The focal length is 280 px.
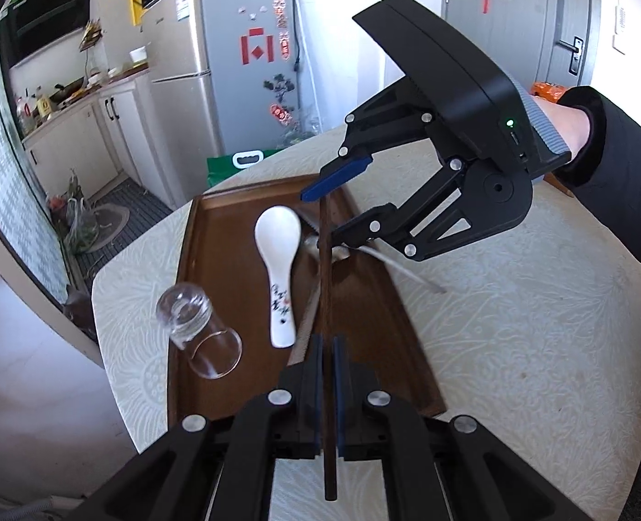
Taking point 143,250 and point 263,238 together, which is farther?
point 143,250

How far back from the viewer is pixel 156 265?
273mm

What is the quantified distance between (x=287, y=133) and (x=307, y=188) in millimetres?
919

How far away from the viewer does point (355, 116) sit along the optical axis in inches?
7.18

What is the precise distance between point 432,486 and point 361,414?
0.034 m

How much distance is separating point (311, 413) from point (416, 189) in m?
0.332

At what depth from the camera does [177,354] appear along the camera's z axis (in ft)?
0.582

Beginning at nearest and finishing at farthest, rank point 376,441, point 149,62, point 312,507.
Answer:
point 376,441 < point 312,507 < point 149,62

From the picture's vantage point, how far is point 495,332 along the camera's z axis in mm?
205

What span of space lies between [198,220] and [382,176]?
243mm

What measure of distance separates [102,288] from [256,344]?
213 mm

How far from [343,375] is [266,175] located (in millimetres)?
342

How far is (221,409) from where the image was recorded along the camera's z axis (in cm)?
16.6

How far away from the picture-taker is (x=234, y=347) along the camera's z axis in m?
0.198

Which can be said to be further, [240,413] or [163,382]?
[163,382]

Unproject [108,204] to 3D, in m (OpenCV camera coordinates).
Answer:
(-1.380, -0.375, 1.421)

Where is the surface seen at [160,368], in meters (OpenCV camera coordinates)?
(-0.134, 0.088, 0.195)

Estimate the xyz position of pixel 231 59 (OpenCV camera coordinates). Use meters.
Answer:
(-0.268, -0.600, 0.650)

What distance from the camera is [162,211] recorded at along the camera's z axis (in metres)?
1.317

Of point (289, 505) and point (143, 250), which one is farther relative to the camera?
point (143, 250)

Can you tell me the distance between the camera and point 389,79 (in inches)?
36.51

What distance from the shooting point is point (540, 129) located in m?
0.101

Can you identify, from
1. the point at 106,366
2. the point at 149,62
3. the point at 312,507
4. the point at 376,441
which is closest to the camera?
the point at 376,441
